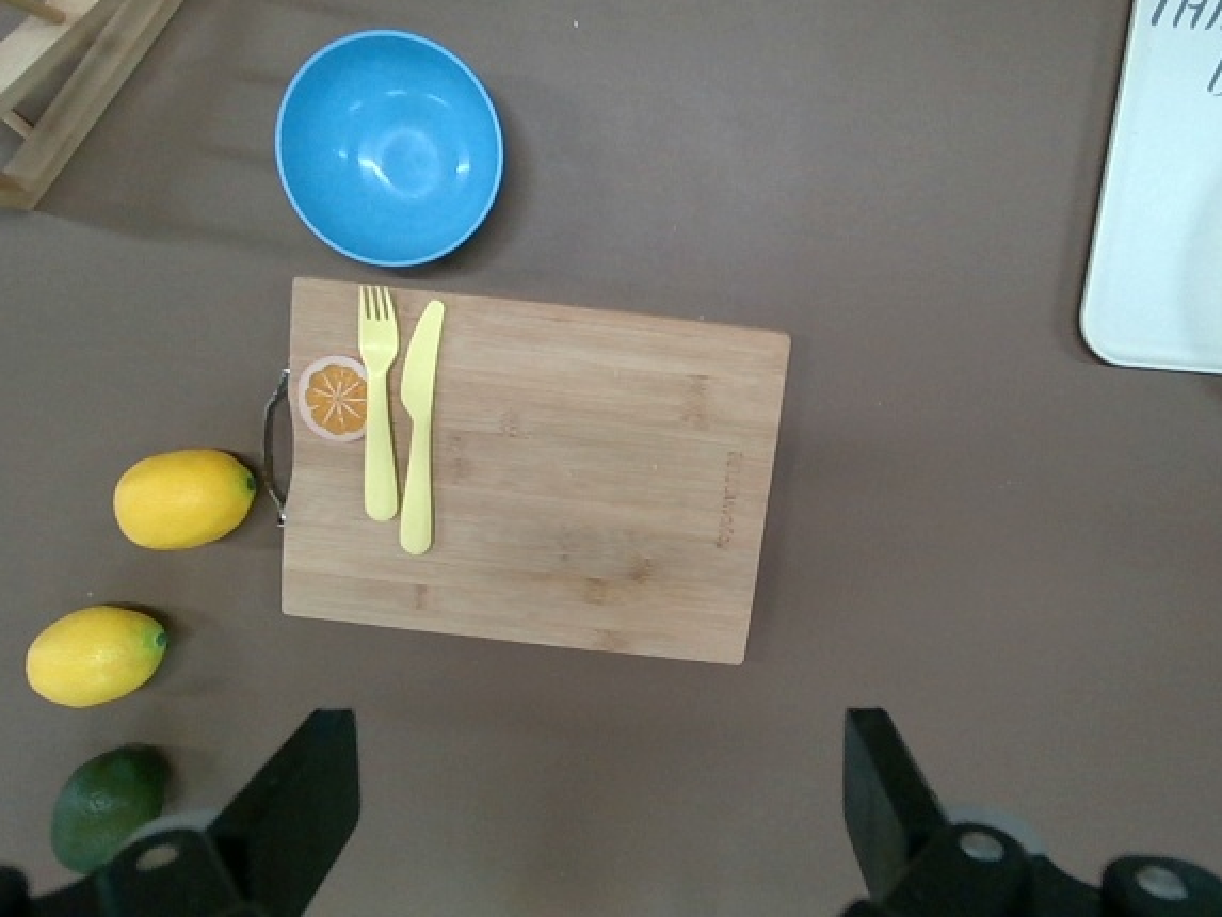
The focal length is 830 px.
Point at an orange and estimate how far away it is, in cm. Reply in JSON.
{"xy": [333, 384], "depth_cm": 55.1}
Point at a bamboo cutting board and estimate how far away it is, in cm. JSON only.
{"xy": [602, 438], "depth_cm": 56.3}
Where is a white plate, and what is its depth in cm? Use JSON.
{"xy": [1214, 137], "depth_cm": 54.3}
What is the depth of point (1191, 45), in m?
0.53
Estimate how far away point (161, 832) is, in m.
0.11
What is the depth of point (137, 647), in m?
0.56
